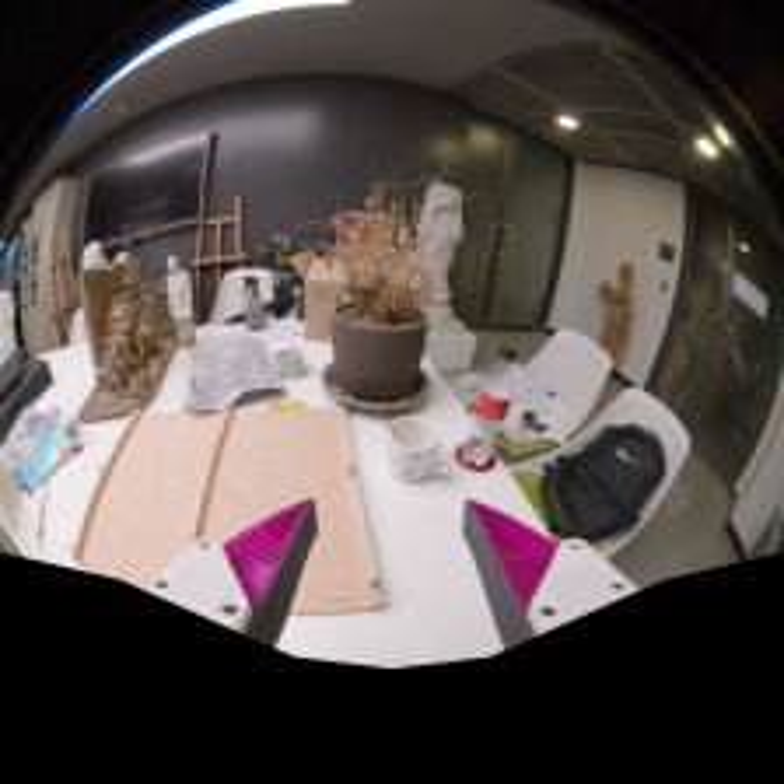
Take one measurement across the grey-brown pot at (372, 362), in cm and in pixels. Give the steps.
Real span ≈ 18.7 cm
Opposite edges: (333, 350), (416, 361)
Apparent span = √((416 - 333)² + (361 - 350)²) = 84 px
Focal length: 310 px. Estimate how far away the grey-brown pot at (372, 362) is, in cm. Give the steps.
Depth = focal length × real span / apparent span = 310 × 18.7 / 84 = 69.0 cm
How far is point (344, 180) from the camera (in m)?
2.110
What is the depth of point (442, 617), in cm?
32.0
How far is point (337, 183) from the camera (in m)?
2.111
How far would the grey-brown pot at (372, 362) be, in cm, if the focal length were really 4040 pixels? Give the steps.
Depth = focal length × real span / apparent span = 4040 × 18.7 / 84 = 899.4 cm
